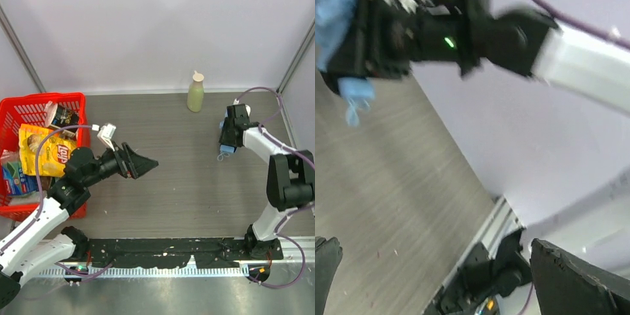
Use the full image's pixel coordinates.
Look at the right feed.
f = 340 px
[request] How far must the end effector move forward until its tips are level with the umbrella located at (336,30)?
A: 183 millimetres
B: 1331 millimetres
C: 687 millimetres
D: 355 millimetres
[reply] D: 355 millimetres
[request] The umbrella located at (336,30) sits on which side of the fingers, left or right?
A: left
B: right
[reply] A: left
